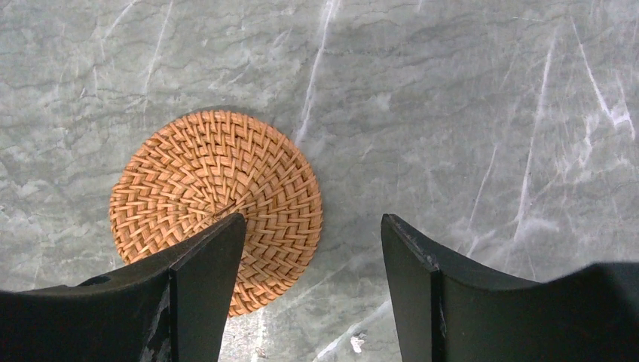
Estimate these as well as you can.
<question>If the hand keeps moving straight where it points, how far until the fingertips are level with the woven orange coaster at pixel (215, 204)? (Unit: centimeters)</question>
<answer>approx. 0.9 centimeters</answer>
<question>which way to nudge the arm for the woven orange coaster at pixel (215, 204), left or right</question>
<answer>left</answer>
